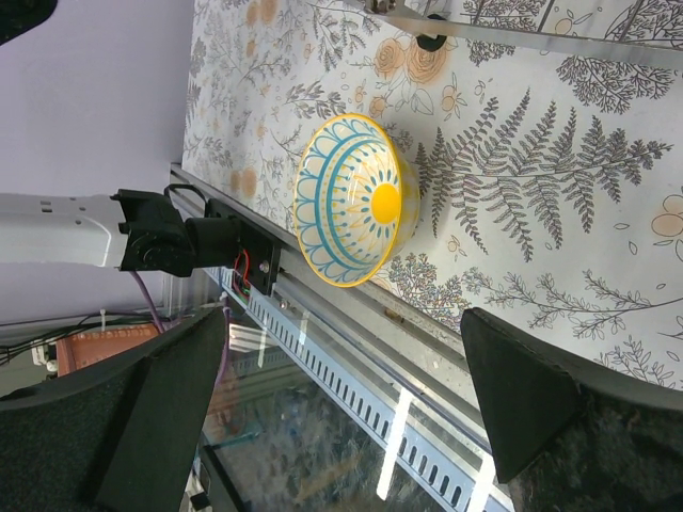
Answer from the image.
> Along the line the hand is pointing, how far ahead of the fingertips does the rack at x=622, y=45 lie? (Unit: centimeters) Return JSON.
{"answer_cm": 13.6}
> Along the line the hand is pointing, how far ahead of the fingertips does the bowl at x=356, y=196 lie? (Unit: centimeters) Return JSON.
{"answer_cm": 18.4}
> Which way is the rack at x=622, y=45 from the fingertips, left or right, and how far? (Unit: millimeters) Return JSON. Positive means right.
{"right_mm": 140}
